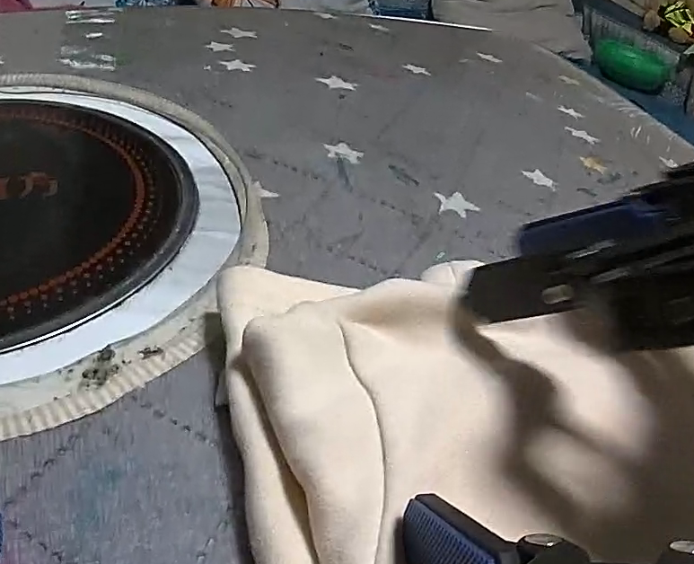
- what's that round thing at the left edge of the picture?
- it looks like a black cooktop with an orange-red dotted ring on it.
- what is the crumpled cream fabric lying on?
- it's lying on a grey surface with a star pattern.
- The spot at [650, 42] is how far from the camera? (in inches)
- 81.3 inches.
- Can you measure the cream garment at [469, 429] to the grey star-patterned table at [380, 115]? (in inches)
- 10.9 inches.
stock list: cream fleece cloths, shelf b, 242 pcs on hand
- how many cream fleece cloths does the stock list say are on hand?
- 242 pcs
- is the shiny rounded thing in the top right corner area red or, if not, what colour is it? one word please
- green
